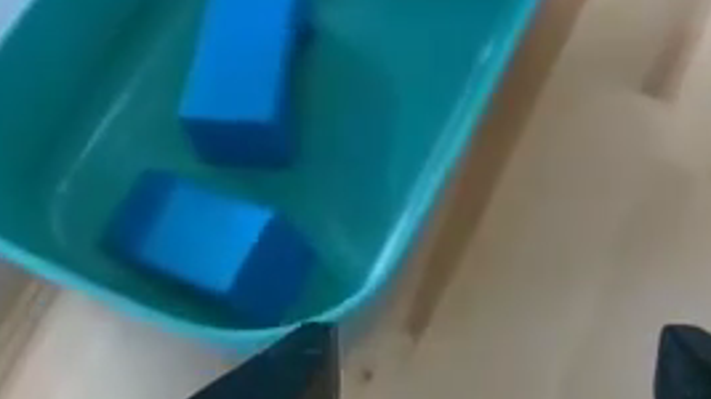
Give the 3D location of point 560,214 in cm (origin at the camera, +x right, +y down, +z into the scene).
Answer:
(6.7, 0.5, 27.5)

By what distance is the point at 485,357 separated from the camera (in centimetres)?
25.8

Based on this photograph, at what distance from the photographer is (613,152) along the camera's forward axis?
0.283 meters

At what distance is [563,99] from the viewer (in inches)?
11.54

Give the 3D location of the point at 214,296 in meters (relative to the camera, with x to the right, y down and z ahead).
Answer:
(-0.040, 0.028, 0.252)

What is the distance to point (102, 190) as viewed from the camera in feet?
0.951

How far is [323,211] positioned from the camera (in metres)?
0.281

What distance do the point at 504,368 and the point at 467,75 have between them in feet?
0.334

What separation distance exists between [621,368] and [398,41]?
0.135m

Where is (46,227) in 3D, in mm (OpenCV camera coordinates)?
(-97, 9, 283)

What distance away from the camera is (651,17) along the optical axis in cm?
30.4

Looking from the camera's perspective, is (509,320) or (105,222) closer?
(509,320)

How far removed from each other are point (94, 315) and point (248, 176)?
6.5cm

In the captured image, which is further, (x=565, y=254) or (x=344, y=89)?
(x=344, y=89)

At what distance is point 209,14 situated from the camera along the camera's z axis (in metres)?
0.279

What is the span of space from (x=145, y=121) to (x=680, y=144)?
0.180 meters

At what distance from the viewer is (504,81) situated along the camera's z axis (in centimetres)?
29.8

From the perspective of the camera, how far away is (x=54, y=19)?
275mm

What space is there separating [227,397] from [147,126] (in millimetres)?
226

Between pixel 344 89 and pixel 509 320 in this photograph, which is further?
pixel 344 89

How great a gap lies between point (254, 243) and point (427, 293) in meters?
0.056
